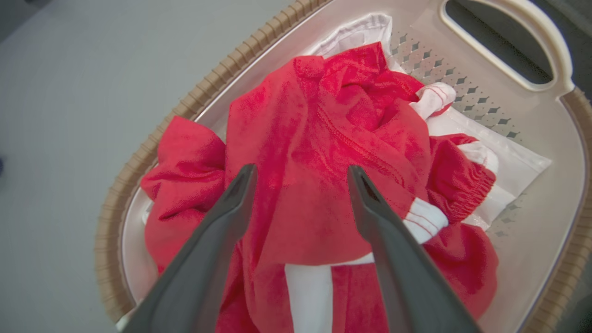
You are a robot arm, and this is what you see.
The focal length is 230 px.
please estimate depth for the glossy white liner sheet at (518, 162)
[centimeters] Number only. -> 18.0
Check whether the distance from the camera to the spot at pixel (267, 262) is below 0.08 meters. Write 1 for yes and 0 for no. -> 0
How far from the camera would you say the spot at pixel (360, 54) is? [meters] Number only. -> 0.191
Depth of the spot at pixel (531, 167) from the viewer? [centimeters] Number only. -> 17.4
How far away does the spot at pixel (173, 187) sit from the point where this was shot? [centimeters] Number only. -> 11.2
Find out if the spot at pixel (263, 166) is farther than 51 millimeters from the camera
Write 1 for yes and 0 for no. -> 1
